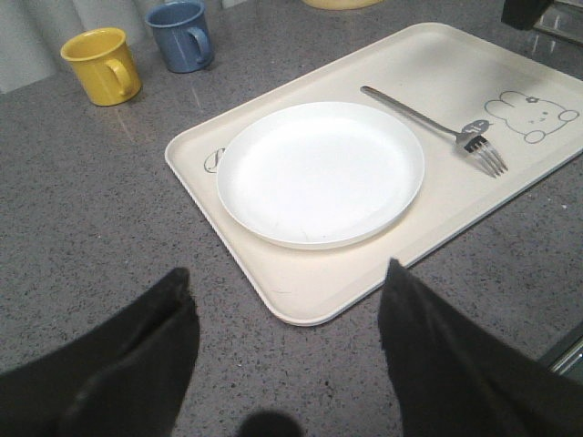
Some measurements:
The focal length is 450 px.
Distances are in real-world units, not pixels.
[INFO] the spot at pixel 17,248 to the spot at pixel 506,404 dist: 0.44 m
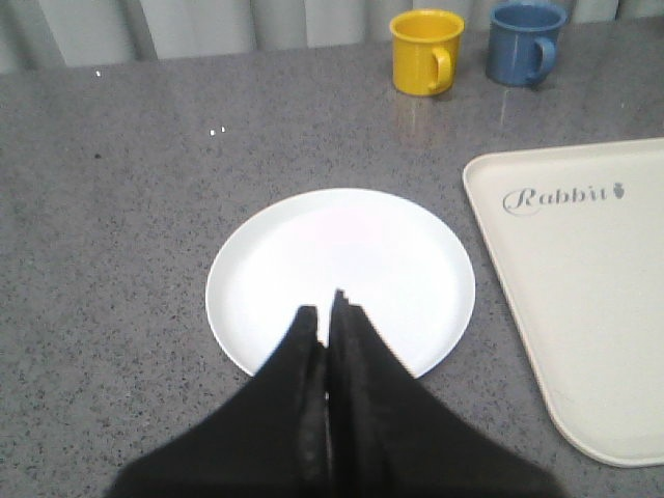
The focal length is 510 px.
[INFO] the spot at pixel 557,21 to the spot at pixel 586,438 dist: 0.41 m
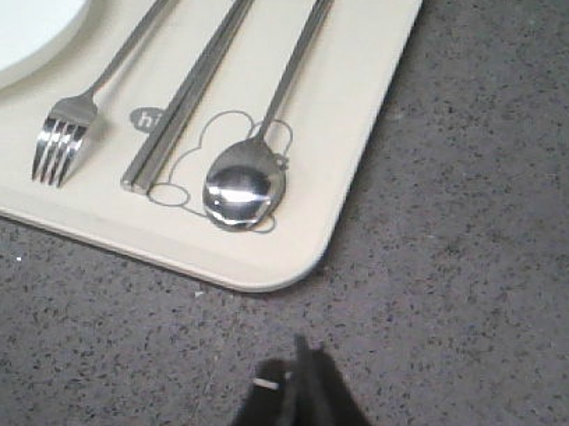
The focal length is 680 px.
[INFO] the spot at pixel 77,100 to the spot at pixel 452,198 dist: 0.20 m
